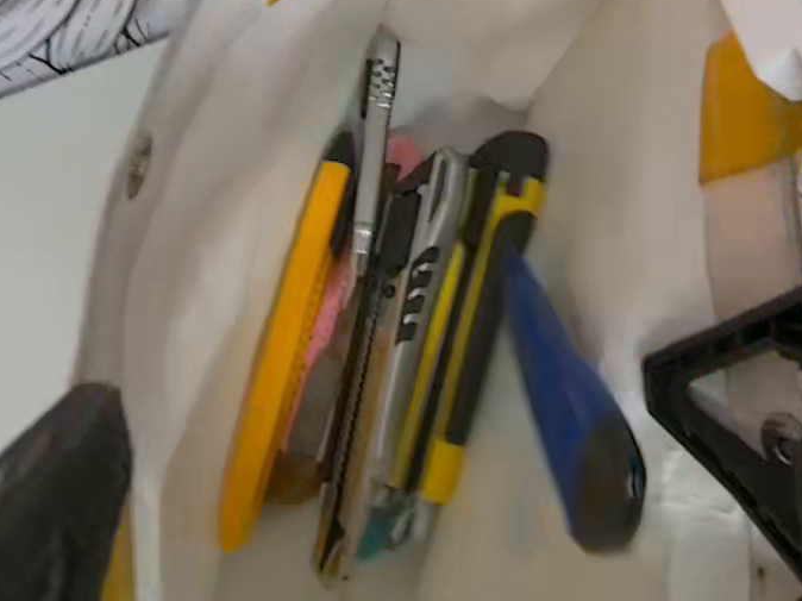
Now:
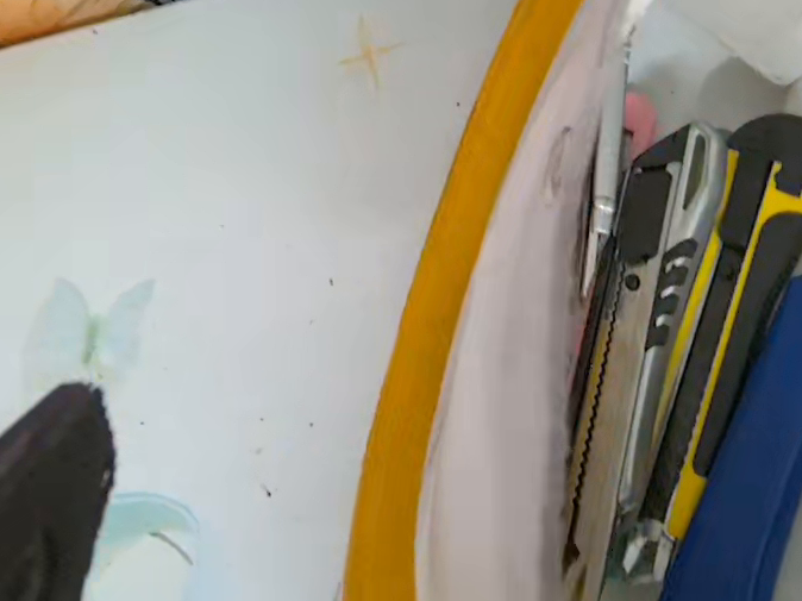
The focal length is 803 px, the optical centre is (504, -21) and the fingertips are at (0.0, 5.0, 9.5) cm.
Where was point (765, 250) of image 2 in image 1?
[498, 245]
